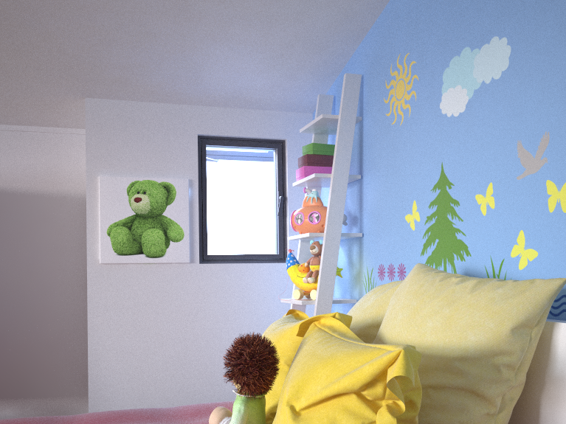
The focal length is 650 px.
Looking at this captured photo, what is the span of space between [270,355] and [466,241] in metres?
0.82

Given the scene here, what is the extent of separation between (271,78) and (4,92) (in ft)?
4.25

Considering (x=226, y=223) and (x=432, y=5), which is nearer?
(x=432, y=5)

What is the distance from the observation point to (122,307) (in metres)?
3.35

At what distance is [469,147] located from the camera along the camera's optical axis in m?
2.17

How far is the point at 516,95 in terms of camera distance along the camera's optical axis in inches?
76.1

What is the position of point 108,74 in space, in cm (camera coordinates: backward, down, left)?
(-321, -65, 82)

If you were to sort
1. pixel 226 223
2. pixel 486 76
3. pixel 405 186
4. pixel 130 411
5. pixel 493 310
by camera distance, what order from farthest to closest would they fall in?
pixel 226 223
pixel 405 186
pixel 130 411
pixel 486 76
pixel 493 310

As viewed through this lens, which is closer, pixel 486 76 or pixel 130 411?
pixel 486 76

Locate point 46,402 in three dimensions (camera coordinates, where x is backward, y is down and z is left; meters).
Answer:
(-3.54, 1.03, 1.28)

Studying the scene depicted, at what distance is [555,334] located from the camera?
1606 mm

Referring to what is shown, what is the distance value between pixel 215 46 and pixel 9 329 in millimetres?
1859

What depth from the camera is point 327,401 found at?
152 centimetres

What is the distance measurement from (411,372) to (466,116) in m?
1.12

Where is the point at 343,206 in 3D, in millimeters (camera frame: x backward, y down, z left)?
(-2958, -23, -275)

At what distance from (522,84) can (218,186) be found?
2.01m

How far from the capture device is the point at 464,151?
2.20m

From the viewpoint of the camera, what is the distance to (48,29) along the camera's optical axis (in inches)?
112

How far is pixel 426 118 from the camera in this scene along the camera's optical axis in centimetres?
246

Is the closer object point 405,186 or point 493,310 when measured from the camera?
point 493,310

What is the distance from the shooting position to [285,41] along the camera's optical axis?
304cm

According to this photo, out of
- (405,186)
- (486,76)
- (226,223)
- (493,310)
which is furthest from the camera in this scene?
(226,223)

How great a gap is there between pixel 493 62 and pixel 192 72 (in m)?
1.63
